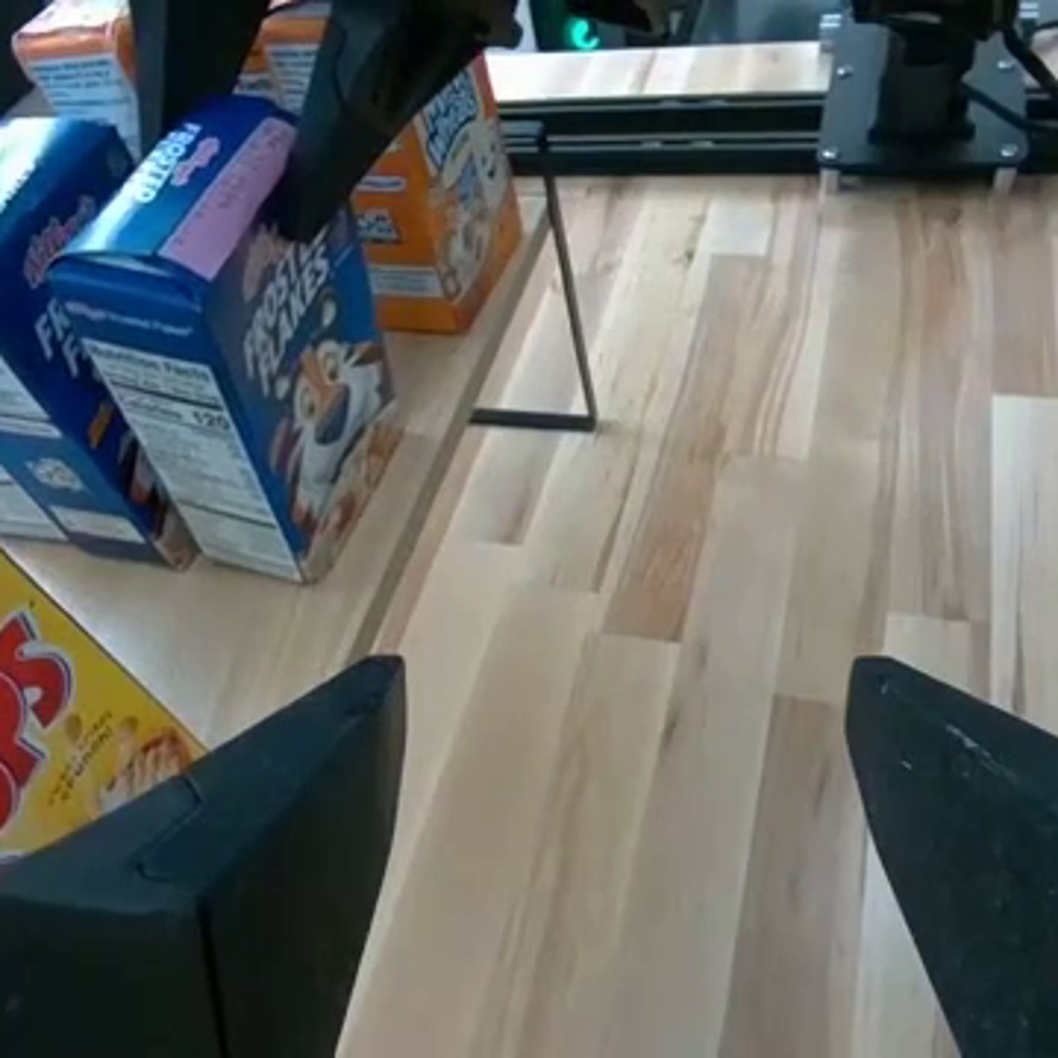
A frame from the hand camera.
**Question:** Width across the blue cereal box at column 224, row 318, please. (Unit: centimeters)
**Answer:** ~7.7 cm

**Question:** Pick the farther one: the orange box at column 439, row 210 or the blue cereal box at column 224, row 318.
**Answer:** the orange box

